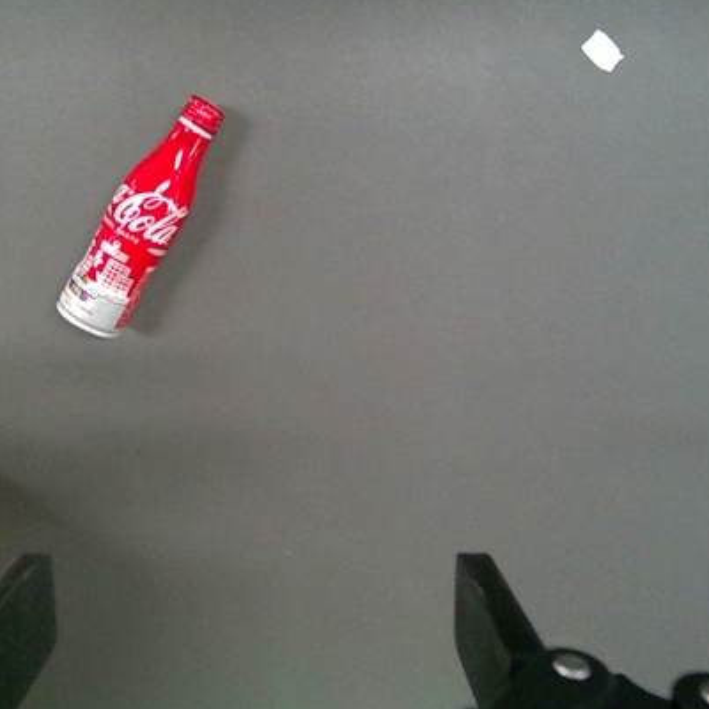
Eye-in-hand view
What's the distance from my viewpoint to the slim red coke bottle near x=146, y=215? [m]
0.475 m
width of the slim red coke bottle near x=146, y=215? [m]
0.049 m
Give me the longest visible dimension of the slim red coke bottle near x=146, y=215. [m]
0.184 m
